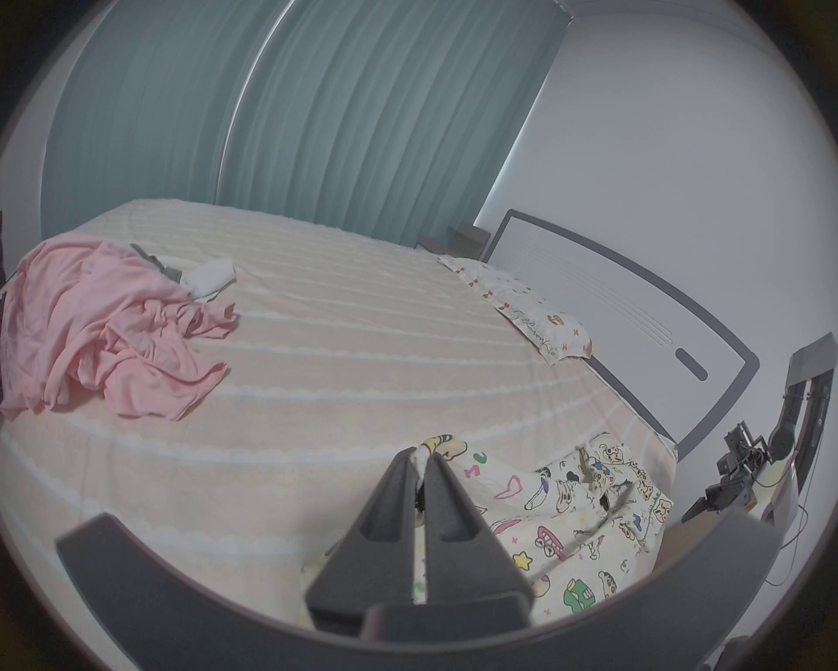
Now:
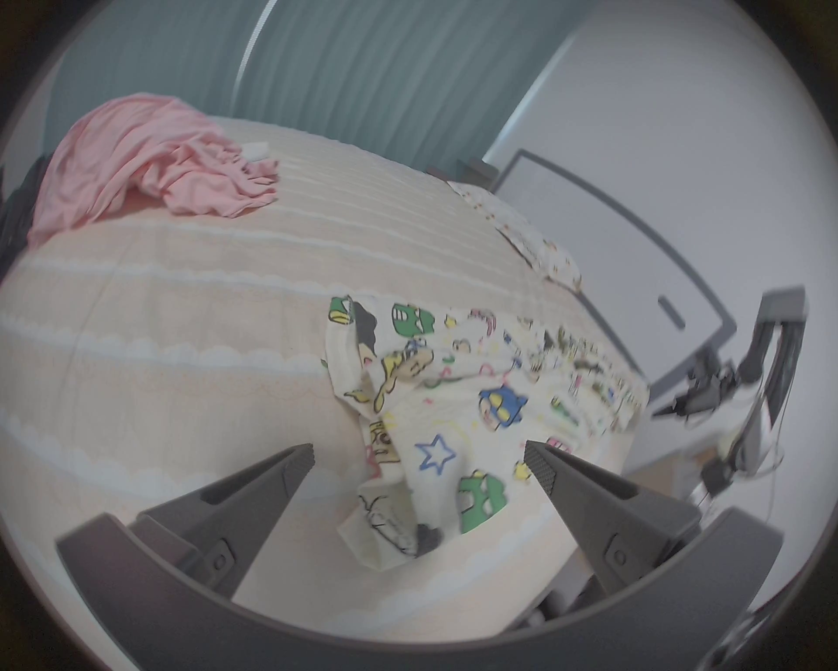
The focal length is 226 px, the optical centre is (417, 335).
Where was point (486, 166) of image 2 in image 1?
[477, 231]
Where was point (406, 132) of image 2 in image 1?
[393, 206]
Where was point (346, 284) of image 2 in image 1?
[313, 531]
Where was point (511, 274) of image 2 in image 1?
[520, 384]
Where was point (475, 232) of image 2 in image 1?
[474, 327]
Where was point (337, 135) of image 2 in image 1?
[324, 216]
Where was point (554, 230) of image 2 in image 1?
[555, 293]
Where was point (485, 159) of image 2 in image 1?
[475, 223]
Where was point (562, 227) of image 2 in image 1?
[564, 288]
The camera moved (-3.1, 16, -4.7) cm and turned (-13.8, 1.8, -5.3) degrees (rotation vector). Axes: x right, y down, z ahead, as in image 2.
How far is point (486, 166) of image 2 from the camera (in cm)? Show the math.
In image 1: (477, 231)
Lens distortion: too large to triangulate
Depth by eye: about 133.1 cm
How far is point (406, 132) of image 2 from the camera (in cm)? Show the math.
In image 1: (393, 206)
Lens distortion: too large to triangulate
Depth by eye: about 111.9 cm
